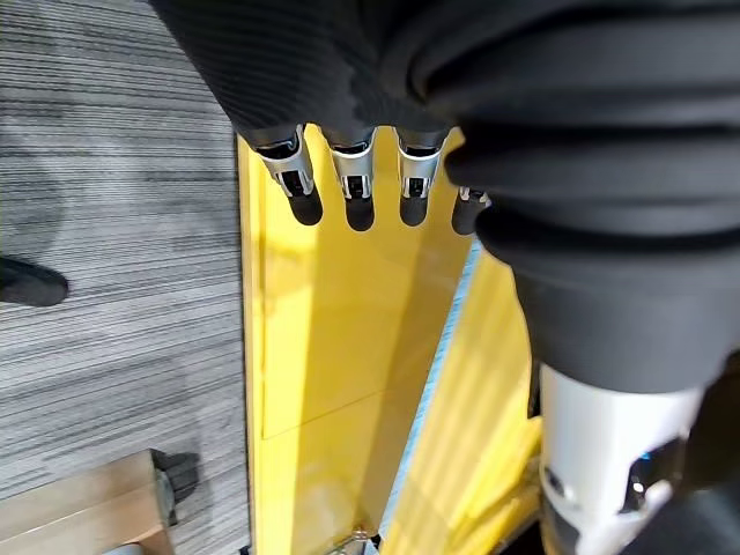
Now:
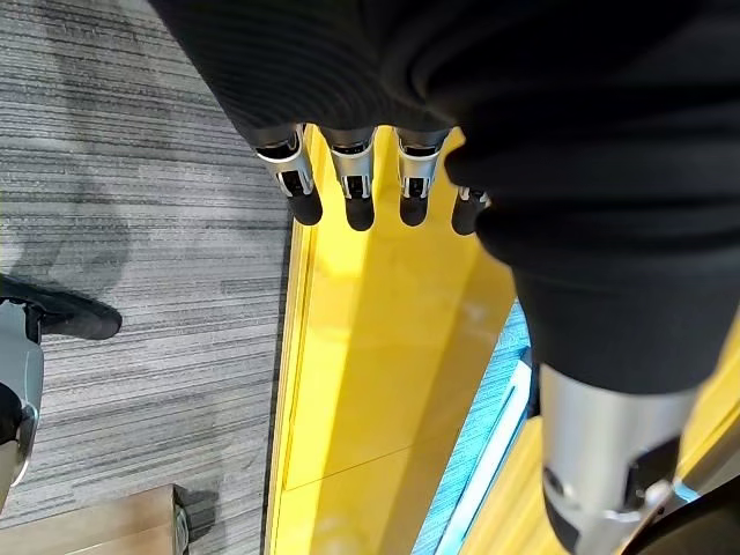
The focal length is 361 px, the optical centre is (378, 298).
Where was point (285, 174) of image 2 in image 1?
on the gripper
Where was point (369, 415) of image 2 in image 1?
[339, 362]
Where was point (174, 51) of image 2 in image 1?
out of view
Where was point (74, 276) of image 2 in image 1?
[9, 239]
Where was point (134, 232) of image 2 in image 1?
[68, 188]
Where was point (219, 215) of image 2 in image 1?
[159, 166]
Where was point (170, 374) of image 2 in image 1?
[130, 338]
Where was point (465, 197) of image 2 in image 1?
on the gripper
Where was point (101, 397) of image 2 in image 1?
[59, 366]
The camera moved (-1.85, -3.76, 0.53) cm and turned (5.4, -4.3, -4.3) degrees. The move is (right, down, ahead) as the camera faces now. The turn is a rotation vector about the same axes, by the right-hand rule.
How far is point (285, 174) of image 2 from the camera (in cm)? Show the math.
Match in image 1: it moves with the camera, so can't triangulate
Depth by eye ≈ 13.5 cm
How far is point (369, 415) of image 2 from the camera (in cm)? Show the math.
Match in image 1: (339, 362)
Lens distortion: small
Without the rotation = (339, 362) rotated by (-5.4, 4.3, 4.3) degrees = (360, 395)
Parallax in y = 395 − 415 = -20 px
Pixels from centre = 395 − 298 = 97 px
Depth = (focal length × move down − pixels from centre × move ahead) / parallax = (361 × (-3.76) − 97 × 0.53) / (-20) = (-1357.36 − 51.41) / (-20) = -1408.77 / (-20) = 70.4 cm
